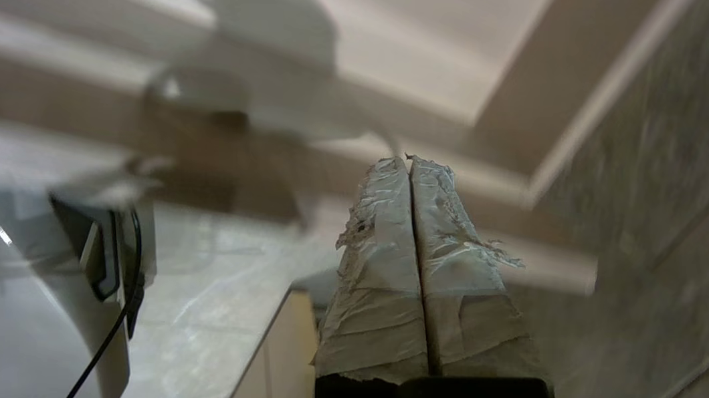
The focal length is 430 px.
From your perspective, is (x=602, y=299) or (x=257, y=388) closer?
(x=602, y=299)

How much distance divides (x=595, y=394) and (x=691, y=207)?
0.651 feet

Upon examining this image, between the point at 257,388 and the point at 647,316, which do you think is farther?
the point at 257,388

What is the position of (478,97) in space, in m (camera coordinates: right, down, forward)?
(0.131, -0.108, 0.446)

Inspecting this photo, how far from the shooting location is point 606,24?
330mm

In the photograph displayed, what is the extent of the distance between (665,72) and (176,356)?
3.234 ft

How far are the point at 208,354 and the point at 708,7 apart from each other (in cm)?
101.5

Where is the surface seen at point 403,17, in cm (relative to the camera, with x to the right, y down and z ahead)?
(4.5, -16.6, 38.8)

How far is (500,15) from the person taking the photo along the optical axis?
1.299 ft

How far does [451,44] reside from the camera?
1.342 ft

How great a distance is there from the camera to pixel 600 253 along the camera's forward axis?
42.8cm

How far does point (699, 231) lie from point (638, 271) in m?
0.063

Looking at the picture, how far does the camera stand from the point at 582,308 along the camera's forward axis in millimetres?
438

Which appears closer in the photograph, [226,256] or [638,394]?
[638,394]

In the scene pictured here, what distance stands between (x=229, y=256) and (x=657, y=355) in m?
0.679

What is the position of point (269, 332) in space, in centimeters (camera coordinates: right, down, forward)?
(-18.6, 29.5, 94.7)

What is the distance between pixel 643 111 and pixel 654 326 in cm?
20.8

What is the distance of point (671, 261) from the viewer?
0.365 meters

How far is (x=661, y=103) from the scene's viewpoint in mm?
397

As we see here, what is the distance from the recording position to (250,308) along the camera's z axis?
0.913 m

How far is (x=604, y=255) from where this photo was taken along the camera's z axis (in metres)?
0.425
